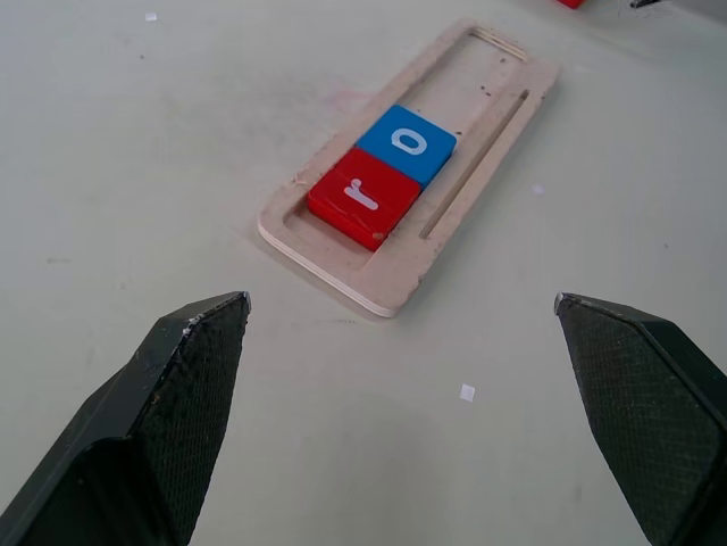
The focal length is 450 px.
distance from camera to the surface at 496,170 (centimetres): 19.3
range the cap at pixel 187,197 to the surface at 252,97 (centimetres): Not in the image.
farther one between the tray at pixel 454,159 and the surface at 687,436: tray at pixel 454,159
